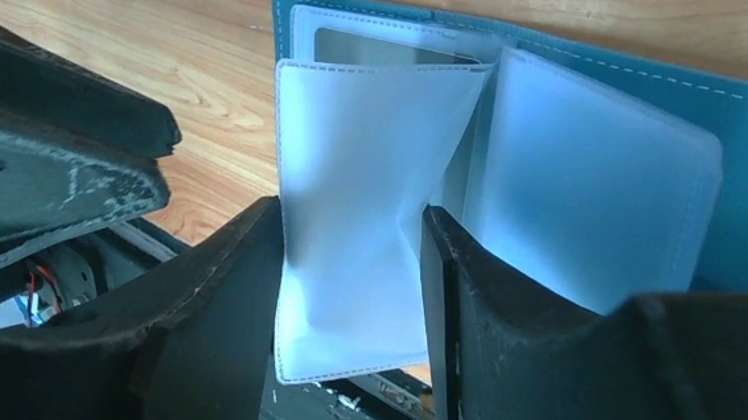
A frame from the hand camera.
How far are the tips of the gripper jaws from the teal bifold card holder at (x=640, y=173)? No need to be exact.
7 centimetres from the fingertips.
